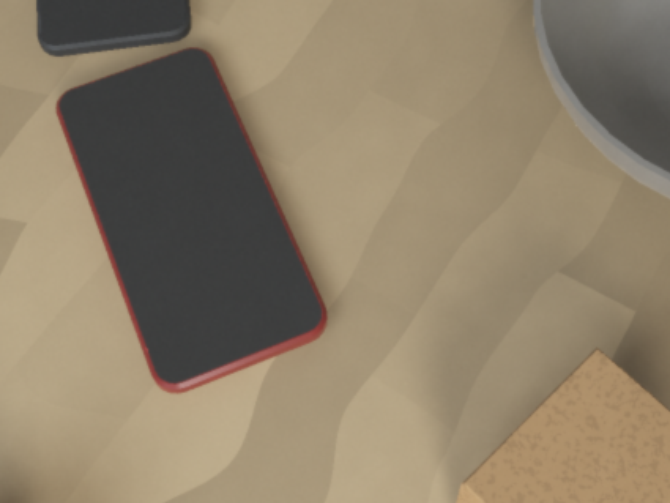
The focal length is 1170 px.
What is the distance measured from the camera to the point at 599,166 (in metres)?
0.501

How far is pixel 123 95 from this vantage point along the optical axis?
0.513 meters

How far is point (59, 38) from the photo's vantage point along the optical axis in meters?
0.528

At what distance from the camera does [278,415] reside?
0.455 meters

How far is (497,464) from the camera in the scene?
1.291 feet
